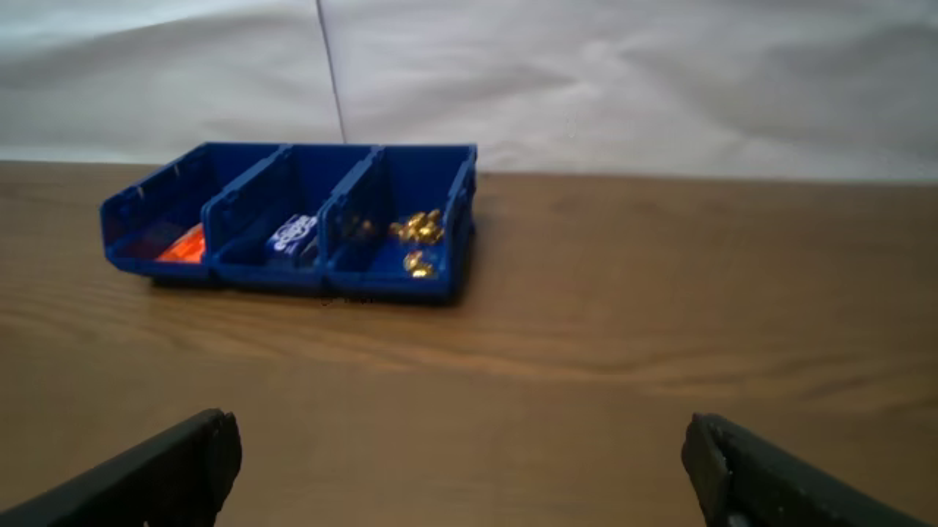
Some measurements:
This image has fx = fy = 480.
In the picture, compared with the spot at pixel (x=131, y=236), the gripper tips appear lower.
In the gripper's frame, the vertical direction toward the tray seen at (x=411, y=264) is down.
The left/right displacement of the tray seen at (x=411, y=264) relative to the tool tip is 5.4 cm left.
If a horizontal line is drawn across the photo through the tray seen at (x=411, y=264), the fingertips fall below it.
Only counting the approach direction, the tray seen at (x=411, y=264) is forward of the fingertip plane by 29.7 cm.
